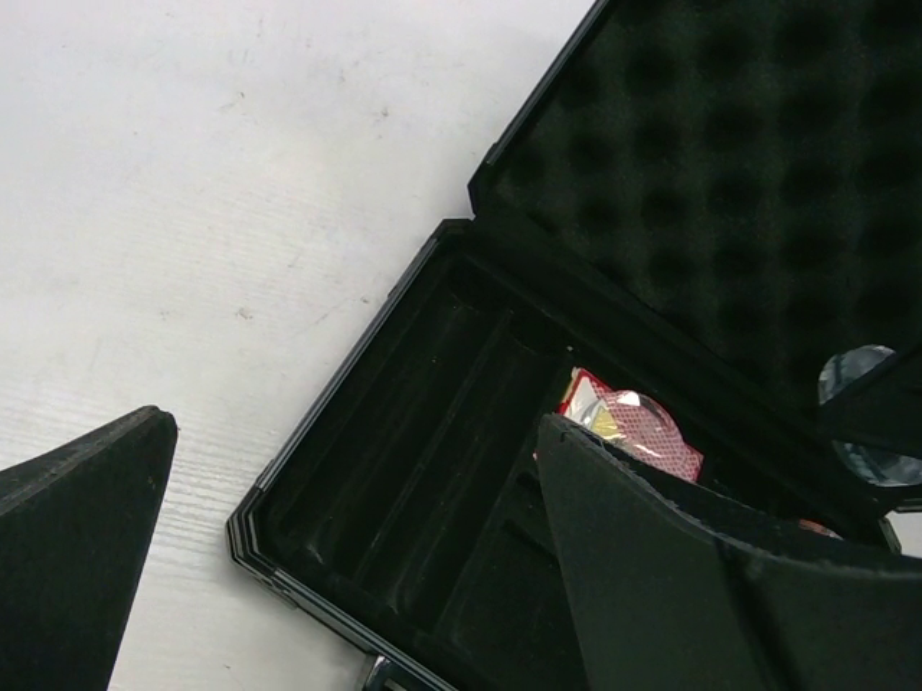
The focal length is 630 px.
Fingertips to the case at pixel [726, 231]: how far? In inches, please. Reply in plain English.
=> The case at pixel [726, 231] sits 11.1 in from the gripper's fingertips.
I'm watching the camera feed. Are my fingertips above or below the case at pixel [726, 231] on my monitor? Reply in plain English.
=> The fingertips appear below the case at pixel [726, 231] in the picture.
